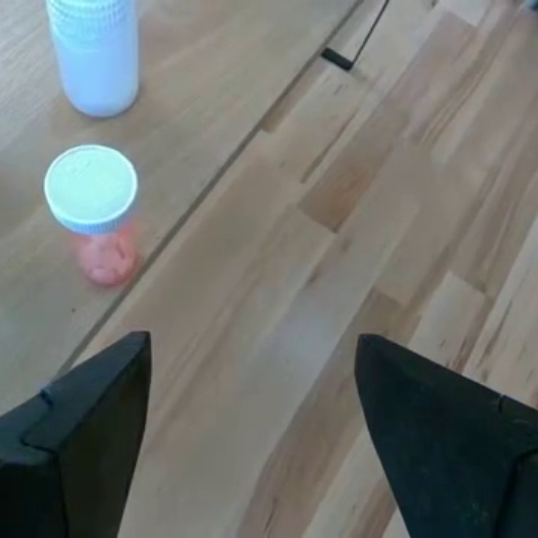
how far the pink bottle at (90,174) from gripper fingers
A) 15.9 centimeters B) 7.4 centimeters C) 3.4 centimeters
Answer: B) 7.4 centimeters
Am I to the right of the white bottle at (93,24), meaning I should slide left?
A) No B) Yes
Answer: B) Yes
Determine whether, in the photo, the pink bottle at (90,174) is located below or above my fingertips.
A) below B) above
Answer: B) above
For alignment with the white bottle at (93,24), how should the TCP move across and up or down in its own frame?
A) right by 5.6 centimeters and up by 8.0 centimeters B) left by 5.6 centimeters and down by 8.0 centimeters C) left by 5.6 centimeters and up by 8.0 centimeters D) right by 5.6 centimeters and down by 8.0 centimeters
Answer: C) left by 5.6 centimeters and up by 8.0 centimeters
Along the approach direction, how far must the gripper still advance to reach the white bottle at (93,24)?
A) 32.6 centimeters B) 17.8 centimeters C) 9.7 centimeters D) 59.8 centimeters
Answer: C) 9.7 centimeters
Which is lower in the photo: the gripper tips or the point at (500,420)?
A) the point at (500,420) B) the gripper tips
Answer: A) the point at (500,420)
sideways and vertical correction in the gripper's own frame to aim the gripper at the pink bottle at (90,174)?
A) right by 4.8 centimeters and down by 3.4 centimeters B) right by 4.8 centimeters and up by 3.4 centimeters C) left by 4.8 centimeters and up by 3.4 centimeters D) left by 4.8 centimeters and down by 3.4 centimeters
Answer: C) left by 4.8 centimeters and up by 3.4 centimeters
